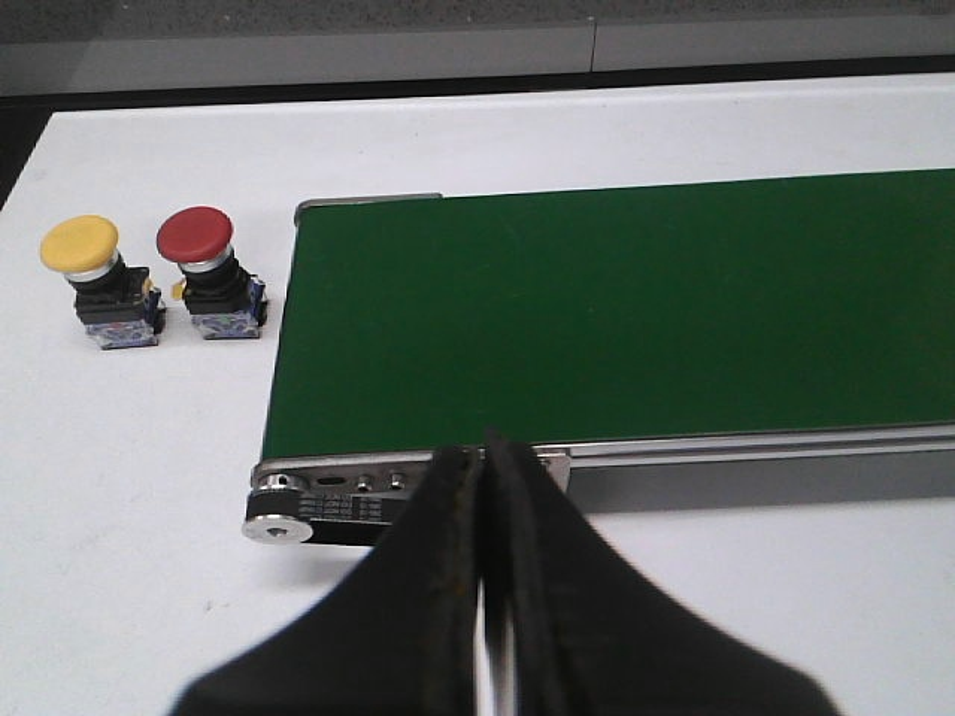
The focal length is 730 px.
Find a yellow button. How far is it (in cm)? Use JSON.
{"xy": [81, 245], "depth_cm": 37.4}
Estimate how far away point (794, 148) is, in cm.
51.0
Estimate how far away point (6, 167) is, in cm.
54.2
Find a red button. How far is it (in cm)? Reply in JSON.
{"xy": [194, 234], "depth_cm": 37.6}
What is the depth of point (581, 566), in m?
0.079
